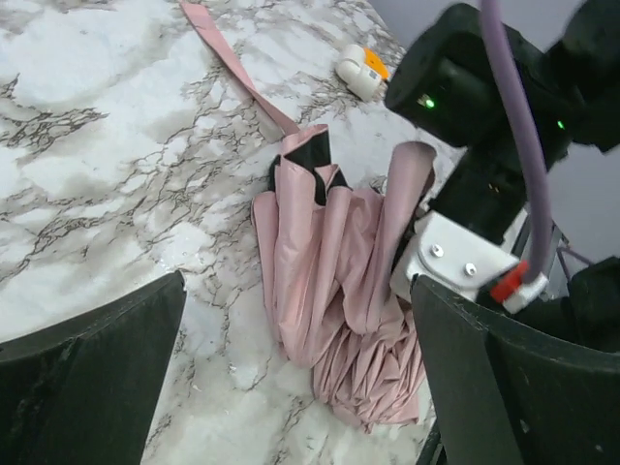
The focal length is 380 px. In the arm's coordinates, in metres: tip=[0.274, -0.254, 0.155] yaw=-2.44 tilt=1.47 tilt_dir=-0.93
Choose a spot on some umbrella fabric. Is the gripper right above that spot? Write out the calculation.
Umbrella fabric: pixel (327, 234)
Where the gripper would land: (190, 362)
Offset right in the image ≈ 0.061 m
Offset up in the image ≈ 0.080 m
Image right, in the arm's axes = (cos(yaw), sin(yaw)) = (cos(-2.44), sin(-2.44)) = (-0.764, -0.645)
Image up, in the arm's axes = (-sin(yaw), cos(yaw)) = (0.645, -0.764)
Move = offset right · image right + offset up · image up = 0.061 · (-0.764, -0.645) + 0.080 · (0.645, -0.764) = (0.005, -0.100) m
Goal = tip + move = (0.274, -0.254) + (0.005, -0.100) = (0.279, -0.354) m
Length of the move = √(0.005² + (-0.100)²) = 0.100 m
Lined up (within 0.02 m)? 0.100 ≥ 0.02, so no
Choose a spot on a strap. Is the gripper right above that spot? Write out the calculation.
Strap: pixel (205, 28)
Where the gripper would land: (190, 362)
Offset right in the image ≈ -0.049 m, ignoring height (the point only appears right of the landing spot because of the viewpoint)
Offset up in the image ≈ 0.329 m
Image right, in the arm's axes = (cos(yaw), sin(yaw)) = (cos(-2.44), sin(-2.44)) = (-0.764, -0.645)
Image up, in the arm's axes = (-sin(yaw), cos(yaw)) = (0.645, -0.764)
Move = offset right · image right + offset up · image up = -0.049 · (-0.764, -0.645) + 0.329 · (0.645, -0.764) = (0.250, -0.220) m
Goal = tip + move = (0.274, -0.254) + (0.250, -0.220) = (0.524, -0.474) m
Length of the move = √(0.250² + (-0.220)²) = 0.333 m
Lined up (within 0.02 m)? 0.333 ≥ 0.02, so no
